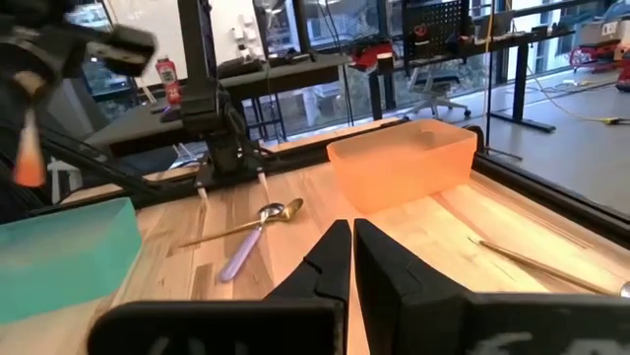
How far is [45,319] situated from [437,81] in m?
3.443

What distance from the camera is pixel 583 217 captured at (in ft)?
1.072

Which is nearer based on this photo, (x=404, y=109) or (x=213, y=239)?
(x=213, y=239)

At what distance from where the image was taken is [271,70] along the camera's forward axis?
0.940m

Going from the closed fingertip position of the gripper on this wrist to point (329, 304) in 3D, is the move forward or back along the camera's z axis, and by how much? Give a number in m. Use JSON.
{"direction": "back", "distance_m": 0.074}

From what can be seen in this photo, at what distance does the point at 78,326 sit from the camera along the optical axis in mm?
321

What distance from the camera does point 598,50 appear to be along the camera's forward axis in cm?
379.3

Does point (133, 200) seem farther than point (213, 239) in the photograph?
Yes

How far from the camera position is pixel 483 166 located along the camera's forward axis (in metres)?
0.458

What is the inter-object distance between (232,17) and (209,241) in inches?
114.01

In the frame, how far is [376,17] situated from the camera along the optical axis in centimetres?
333.0

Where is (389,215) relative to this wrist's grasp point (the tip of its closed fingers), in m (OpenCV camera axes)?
(0.077, 0.030, 0.301)

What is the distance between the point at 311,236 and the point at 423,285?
34.0cm

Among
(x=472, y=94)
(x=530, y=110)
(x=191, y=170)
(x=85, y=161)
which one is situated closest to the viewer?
(x=85, y=161)

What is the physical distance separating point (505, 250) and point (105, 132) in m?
1.056

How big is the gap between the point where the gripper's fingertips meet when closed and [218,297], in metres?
0.268

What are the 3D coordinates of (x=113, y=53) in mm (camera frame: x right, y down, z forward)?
(-193, -115, 294)

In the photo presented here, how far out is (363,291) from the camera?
0.276 ft

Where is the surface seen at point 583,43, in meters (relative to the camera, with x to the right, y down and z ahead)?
(3.183, -1.626, 3.843)

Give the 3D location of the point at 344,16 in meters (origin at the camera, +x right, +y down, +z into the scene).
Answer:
(0.239, -1.677, 3.307)

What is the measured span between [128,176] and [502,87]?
3.932 metres

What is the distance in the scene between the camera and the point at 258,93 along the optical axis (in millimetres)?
914

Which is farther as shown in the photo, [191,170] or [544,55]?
[544,55]

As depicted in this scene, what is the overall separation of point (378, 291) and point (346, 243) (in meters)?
0.016

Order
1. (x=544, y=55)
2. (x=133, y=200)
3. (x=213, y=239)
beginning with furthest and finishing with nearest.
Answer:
1. (x=544, y=55)
2. (x=133, y=200)
3. (x=213, y=239)

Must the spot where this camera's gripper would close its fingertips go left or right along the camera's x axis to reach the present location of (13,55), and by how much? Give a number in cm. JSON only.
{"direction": "left", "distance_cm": 24.3}

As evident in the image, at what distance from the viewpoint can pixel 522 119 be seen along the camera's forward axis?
9.534 ft
